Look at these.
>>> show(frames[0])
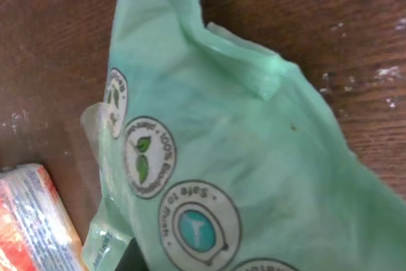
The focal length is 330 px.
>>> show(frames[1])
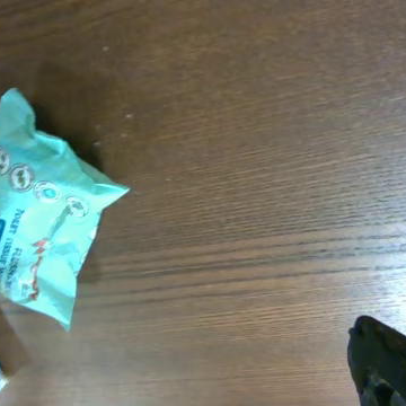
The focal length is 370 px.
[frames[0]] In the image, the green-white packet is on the right.
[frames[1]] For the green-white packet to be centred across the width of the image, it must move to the right.
